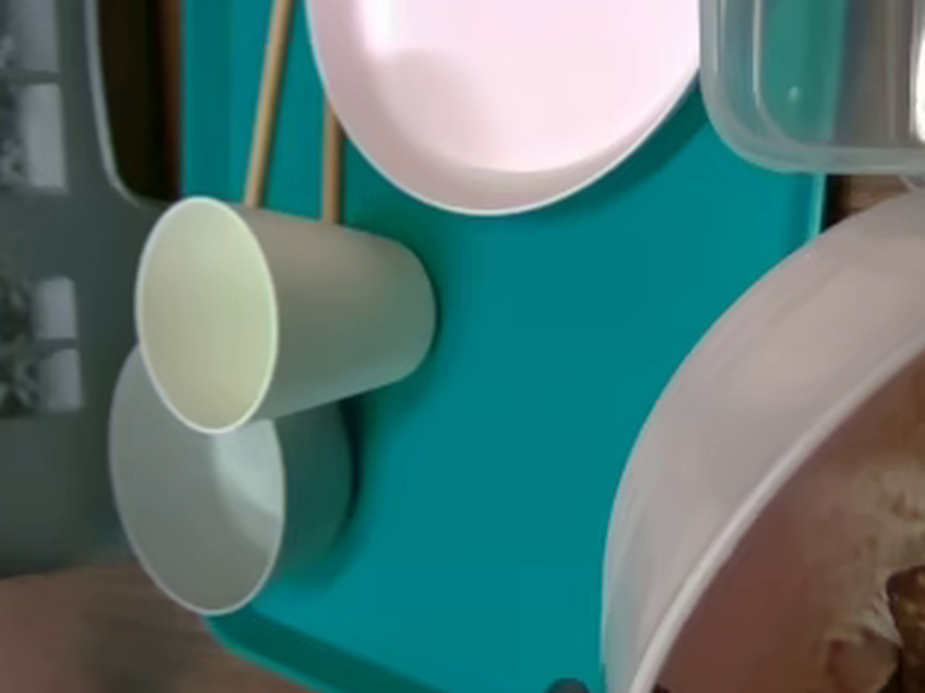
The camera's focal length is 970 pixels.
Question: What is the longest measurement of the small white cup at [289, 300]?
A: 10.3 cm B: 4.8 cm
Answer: A: 10.3 cm

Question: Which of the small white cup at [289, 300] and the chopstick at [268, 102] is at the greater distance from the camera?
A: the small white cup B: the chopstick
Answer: B: the chopstick

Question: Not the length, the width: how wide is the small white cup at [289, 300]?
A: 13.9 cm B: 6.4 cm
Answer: B: 6.4 cm

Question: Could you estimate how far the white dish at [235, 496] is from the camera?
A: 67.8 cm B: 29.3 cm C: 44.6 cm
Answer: C: 44.6 cm

